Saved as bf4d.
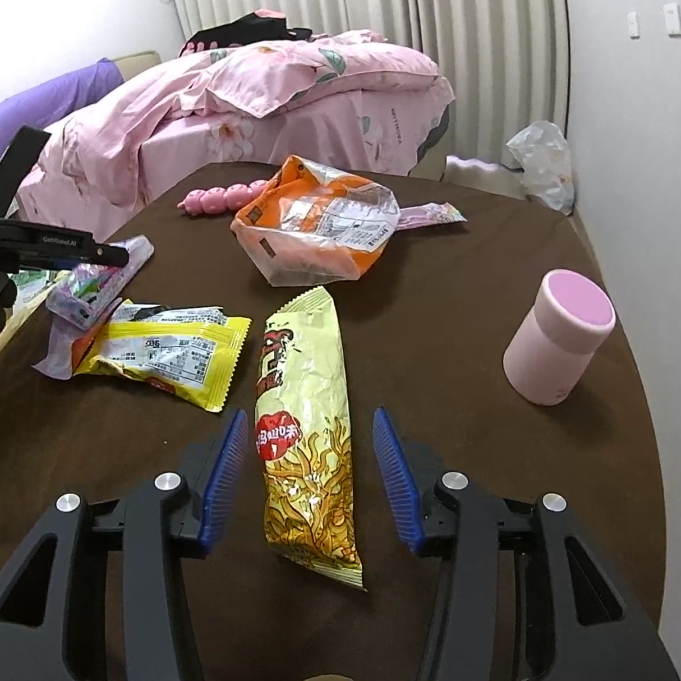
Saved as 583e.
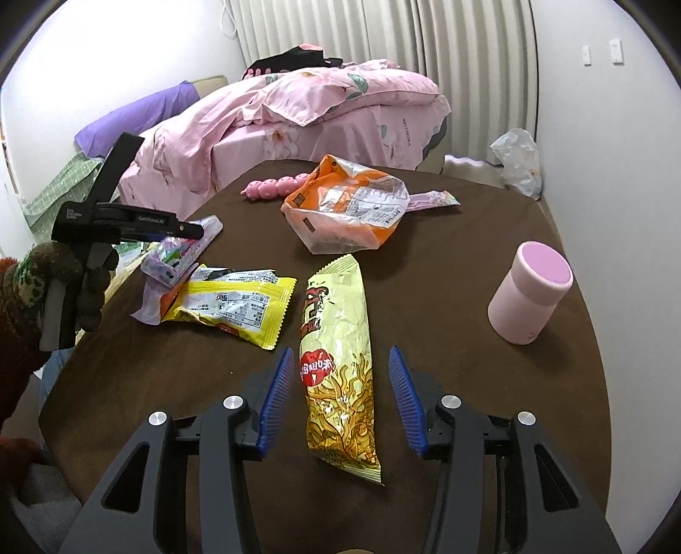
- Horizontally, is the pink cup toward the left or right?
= right
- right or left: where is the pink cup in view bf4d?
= right
